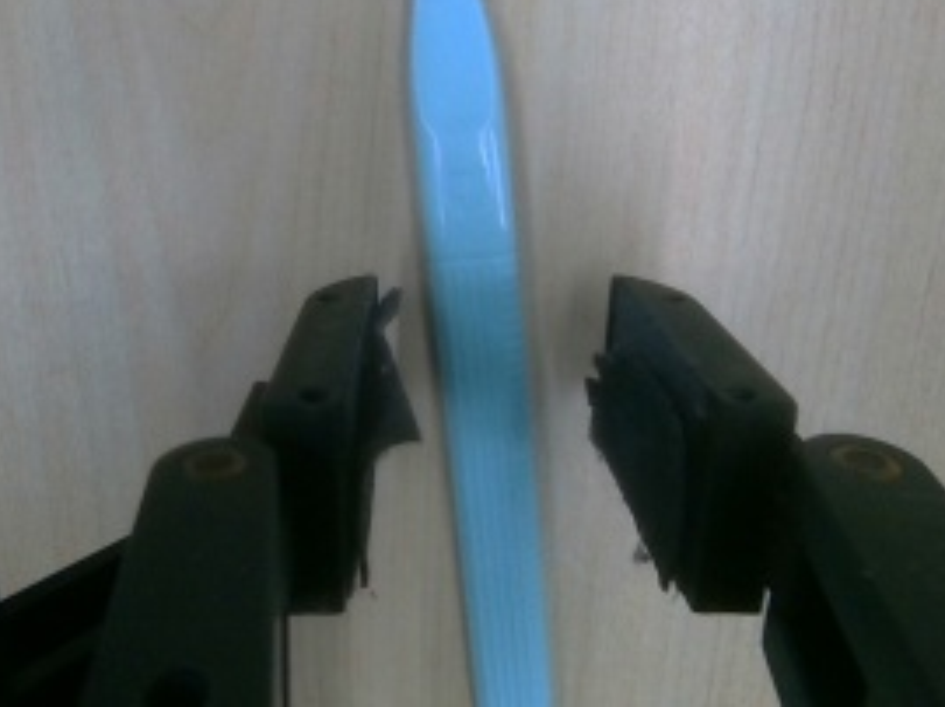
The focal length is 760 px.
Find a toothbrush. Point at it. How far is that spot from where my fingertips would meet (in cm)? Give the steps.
Where the fingertips would meet: pixel (481, 331), depth ≈ 11.2 cm
Toothbrush: pixel (456, 78), depth ≈ 10.8 cm
Ahead = object depth - fingertip depth = 10.8 - 11.2 = -0.4 cm
Right of the fingertips ≈ -0.4 cm
Down from the fingertips ≈ -3.6 cm
Distance = √(ahead² + right² + down²) = √((-0.4)² + (-0.4)² + (-3.6)²) = 3.6 cm
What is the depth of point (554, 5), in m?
0.107
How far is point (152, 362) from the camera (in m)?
0.125
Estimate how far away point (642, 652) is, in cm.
13.8
